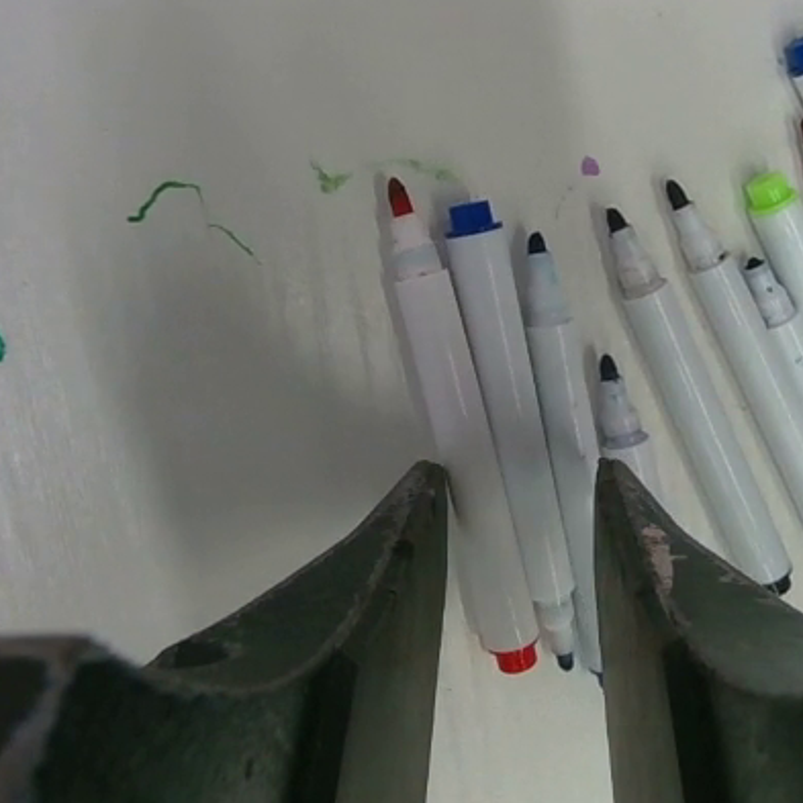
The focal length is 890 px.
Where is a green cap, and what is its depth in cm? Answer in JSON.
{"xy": [773, 193], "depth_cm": 17.1}
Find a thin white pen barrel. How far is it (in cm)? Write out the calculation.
Position in the image: (489, 564)
Edge pixels: (419, 277), (509, 650)
Size in pixels = sqrt((509 - 419)^2 + (650 - 277)^2) = 384 px
Physical size ≈ 7.0 cm
Depth = focal length * physical size / size in pixels = 890 * 7.0 / 384 = 16.2 cm
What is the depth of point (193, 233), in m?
0.133
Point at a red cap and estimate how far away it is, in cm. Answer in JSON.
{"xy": [513, 660], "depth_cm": 16.3}
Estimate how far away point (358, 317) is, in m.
0.145
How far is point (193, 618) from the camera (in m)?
0.139
